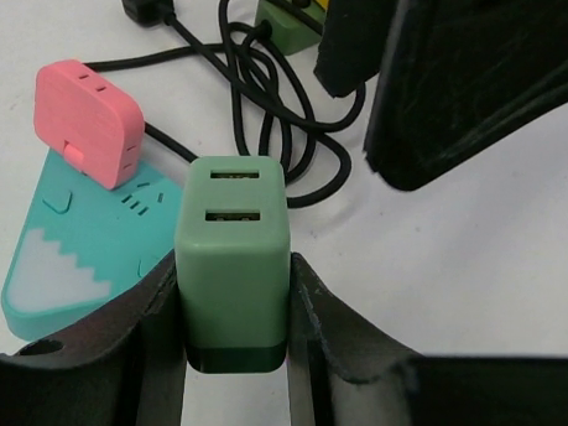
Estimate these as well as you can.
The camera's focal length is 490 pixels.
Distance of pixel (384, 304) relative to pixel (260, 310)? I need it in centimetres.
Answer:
About 22.8 cm.
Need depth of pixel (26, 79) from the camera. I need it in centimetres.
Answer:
About 34.2 cm.
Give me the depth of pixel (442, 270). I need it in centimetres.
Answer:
About 32.8 cm.
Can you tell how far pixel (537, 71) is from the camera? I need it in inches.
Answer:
About 3.4 in.
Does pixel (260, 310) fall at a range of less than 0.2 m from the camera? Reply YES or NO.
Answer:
YES.
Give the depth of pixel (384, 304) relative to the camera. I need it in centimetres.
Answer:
About 31.1 cm.
